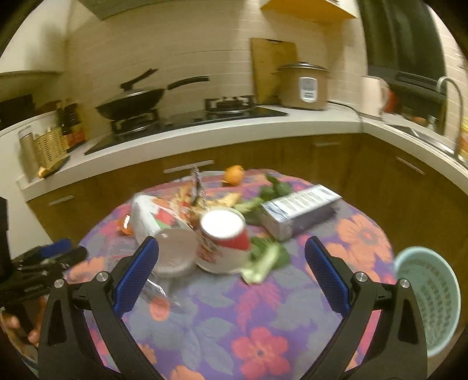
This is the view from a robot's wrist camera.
<question>In camera terms, the target is the red paper cup at (x=225, y=231): what left/right, up/down and forward/back move should the orange at (x=234, y=175) make to get there?
[A] 11 mm left; 78 mm up; 209 mm back [B] 11 mm left; 78 mm down; 209 mm back</question>
<answer>B</answer>
<question>Getting the red paper cup to the grey carton at (x=301, y=210) means moving it which way on screen, right or left?
[A] right [B] left</question>
<answer>A</answer>
<question>If the fingers spread to 60 mm, is the orange at (x=234, y=175) narrow enough for them?
[A] Yes [B] No</question>
<answer>A</answer>
